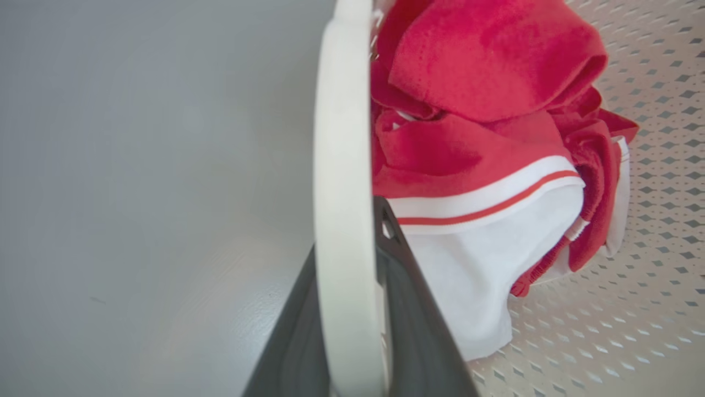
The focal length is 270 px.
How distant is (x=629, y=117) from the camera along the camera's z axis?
22.1 centimetres

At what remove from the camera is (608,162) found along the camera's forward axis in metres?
0.162

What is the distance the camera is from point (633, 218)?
0.733 ft

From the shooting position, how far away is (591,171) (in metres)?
0.160

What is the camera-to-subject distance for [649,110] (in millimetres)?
208

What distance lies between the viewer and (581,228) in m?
0.171

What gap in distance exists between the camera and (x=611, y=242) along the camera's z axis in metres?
0.210
